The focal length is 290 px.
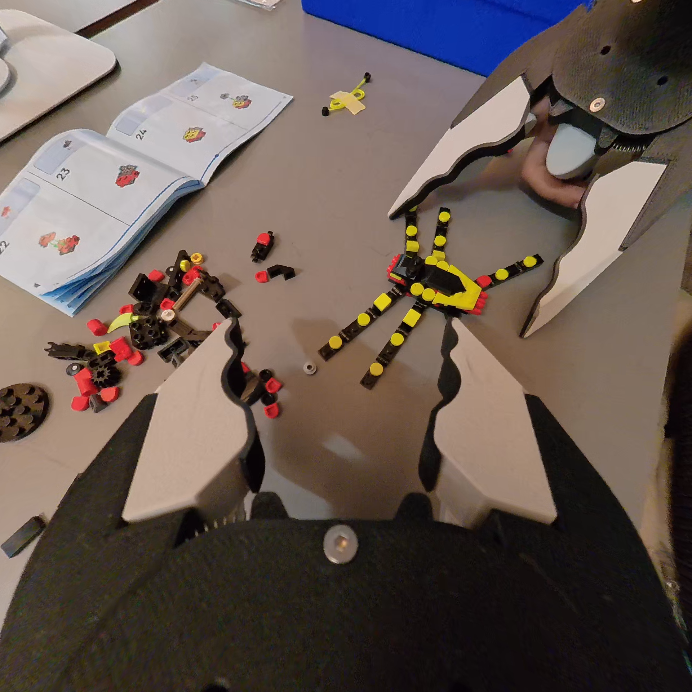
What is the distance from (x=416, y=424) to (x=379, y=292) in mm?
92

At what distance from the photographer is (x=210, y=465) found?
6.7 cm

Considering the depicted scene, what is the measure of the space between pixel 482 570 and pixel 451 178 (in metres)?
0.218

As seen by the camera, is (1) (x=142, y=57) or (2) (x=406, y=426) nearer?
(2) (x=406, y=426)

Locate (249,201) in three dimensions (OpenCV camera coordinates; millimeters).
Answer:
(-75, -113, 227)

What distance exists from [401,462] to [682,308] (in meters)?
0.258

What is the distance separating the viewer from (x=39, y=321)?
0.182 meters

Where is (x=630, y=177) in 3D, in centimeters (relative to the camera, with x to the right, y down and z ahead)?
(14.4, -8.5, 14.7)

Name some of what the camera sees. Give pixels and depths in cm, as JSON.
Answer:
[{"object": "black round plate", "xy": [20, 412], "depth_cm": 15.8}, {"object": "small grey round stud", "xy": [309, 368], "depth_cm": 17.9}, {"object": "open instruction booklet", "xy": [112, 180], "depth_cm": 20.6}, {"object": "blue box", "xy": [430, 26], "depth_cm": 28.9}]

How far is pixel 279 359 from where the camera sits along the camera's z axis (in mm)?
182

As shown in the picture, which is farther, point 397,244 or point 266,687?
point 397,244

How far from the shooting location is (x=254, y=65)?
29.1 cm

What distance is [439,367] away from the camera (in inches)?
7.26

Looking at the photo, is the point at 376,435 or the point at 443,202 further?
the point at 443,202

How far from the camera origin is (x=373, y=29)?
31.3 cm

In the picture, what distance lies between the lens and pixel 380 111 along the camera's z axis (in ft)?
0.902

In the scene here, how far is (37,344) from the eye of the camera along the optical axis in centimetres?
17.7

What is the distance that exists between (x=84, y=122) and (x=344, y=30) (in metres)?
0.283
